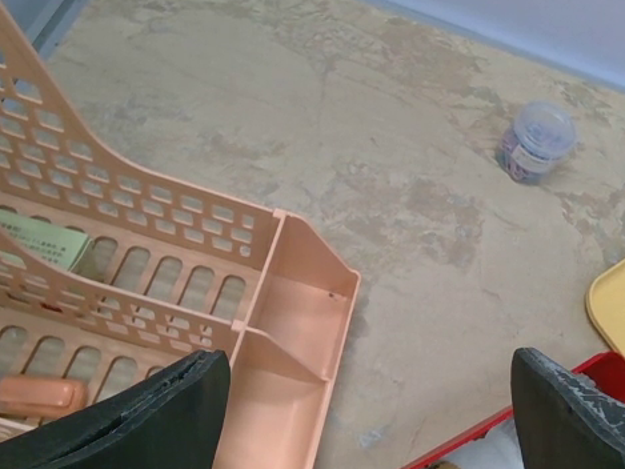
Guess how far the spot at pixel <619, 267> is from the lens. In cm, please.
The camera sees the spot at pixel <619, 267> at a depth of 48.8 cm.

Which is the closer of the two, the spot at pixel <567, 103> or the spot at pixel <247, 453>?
Of the spot at pixel <567, 103> and the spot at pixel <247, 453>, the camera is closer to the spot at pixel <247, 453>.

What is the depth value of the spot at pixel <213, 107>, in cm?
In this image, the depth of the spot at pixel <213, 107> is roughly 51.8 cm.

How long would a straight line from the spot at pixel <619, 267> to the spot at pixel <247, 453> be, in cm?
In the real scene, the spot at pixel <619, 267> and the spot at pixel <247, 453> are separated by 36.2 cm, point to point.

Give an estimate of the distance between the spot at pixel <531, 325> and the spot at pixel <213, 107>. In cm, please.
The straight-line distance between the spot at pixel <531, 325> and the spot at pixel <213, 107> is 32.9 cm.

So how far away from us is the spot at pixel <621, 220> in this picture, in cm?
Seen from the camera, the spot at pixel <621, 220> lies at a depth of 52.9 cm.

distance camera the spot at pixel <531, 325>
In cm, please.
The depth of the spot at pixel <531, 325> is 45.4 cm.

